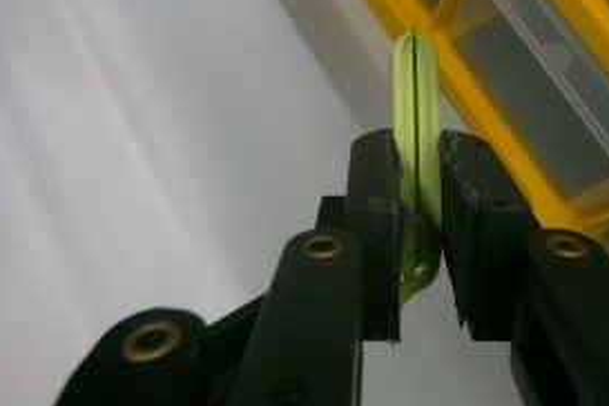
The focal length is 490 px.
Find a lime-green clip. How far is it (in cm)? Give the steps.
Location: (413, 52)
Endpoints: (412, 32), (425, 286)
Apparent size = √((425 - 412)² + (286 - 32)²) = 254 px
True size ≈ 4.6 cm
Distance from the camera = focal length × true size / apparent size = 490 × 4.6 / 254 = 8.9 cm
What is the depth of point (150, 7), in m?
0.27
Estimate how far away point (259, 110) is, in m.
0.26
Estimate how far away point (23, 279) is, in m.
0.21
